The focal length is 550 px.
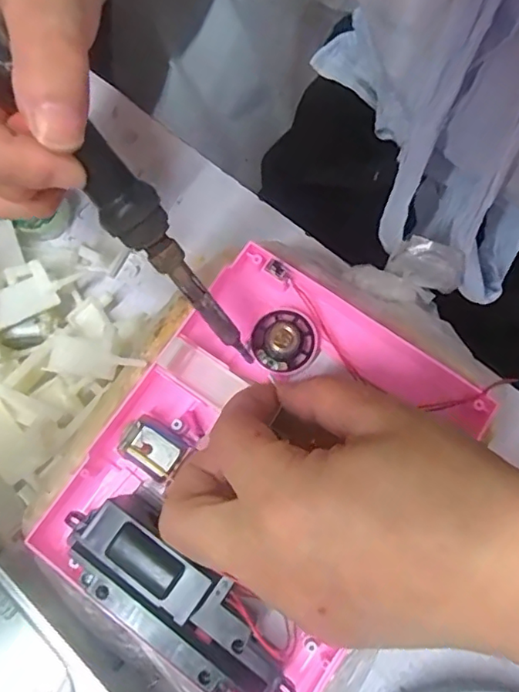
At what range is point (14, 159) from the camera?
17.1cm

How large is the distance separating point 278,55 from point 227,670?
0.720 metres

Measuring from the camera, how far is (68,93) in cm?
16.7

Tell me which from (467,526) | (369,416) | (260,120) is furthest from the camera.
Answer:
(260,120)

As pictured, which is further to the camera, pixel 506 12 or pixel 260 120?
pixel 260 120

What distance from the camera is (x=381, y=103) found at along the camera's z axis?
32.4 cm

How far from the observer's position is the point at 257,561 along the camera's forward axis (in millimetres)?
175

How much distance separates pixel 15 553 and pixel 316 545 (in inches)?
6.34

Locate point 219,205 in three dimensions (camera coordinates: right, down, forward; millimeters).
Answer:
(-23, -79, 313)

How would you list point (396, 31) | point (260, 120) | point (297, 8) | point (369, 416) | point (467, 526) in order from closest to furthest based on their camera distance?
point (467, 526) < point (369, 416) < point (396, 31) < point (297, 8) < point (260, 120)

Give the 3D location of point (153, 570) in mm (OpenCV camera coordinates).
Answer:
(-38, 81, 199)

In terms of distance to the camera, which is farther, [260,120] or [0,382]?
[260,120]

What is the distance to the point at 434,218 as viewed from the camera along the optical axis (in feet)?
0.850

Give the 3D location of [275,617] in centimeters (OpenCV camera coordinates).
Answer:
(0.7, 11.2, 22.9)

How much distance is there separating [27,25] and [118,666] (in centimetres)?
25.5

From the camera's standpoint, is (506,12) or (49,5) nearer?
(49,5)

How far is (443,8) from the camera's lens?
0.717ft

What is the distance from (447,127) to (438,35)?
3.6 centimetres

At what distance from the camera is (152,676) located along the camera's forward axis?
25.4 centimetres

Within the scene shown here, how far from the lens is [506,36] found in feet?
0.670

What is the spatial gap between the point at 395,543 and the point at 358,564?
0.043 feet

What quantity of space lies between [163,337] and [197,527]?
91mm

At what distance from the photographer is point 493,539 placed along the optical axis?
151 mm
